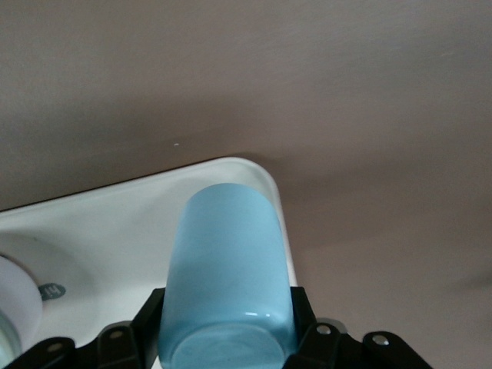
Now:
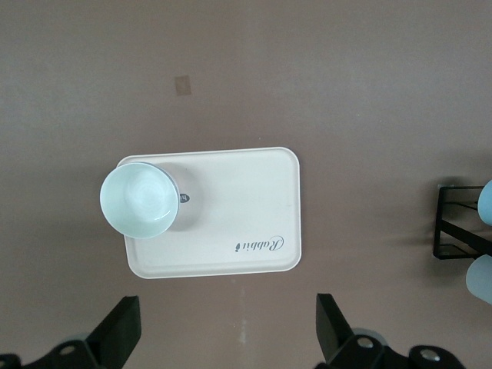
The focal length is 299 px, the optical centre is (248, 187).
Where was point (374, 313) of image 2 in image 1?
out of view
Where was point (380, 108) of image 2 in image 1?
[447, 22]
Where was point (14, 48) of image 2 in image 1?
out of view
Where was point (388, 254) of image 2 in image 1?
[464, 305]
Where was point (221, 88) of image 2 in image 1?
[47, 39]
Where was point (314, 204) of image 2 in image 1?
[321, 251]
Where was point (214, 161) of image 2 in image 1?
[92, 212]
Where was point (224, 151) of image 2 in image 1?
[108, 189]
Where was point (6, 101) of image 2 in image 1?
out of view
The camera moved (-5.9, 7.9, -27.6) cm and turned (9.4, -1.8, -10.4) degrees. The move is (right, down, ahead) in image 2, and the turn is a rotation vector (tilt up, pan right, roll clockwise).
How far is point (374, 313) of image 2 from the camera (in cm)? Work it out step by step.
In image 1: out of view, so can't triangulate
Depth ≈ 56.2 cm
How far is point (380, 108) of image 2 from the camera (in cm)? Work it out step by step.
In image 1: (447, 22)
Lens distortion: small
Corrected for the turn = (447, 22) rotated by (-9.4, 1.8, 10.4) degrees = (469, 115)
Shift in x = 469 − 380 = 89 px
Pixels from centre = 469 − 248 = 221 px
Depth = (focal length × move right − pixels from centre × move ahead) ÷ shift = (299 × (-5.9) − 221 × (-27.6)) ÷ 89 = (-1764.1 − (-6099.6)) ÷ 89 = 4335.5 ÷ 89 = 48.7 cm
